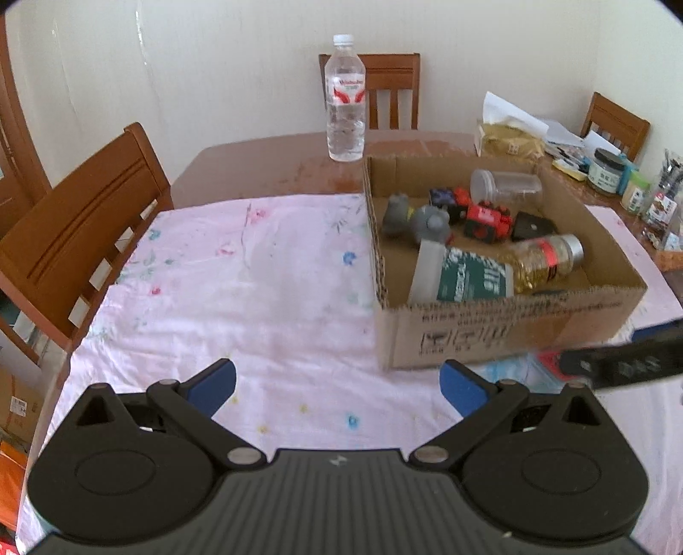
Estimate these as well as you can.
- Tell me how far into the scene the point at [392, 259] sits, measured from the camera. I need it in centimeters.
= 30.7
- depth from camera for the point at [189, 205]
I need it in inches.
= 17.6
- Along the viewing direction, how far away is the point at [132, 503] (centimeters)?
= 3.8
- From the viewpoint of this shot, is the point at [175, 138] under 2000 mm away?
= yes
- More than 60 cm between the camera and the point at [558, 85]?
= yes
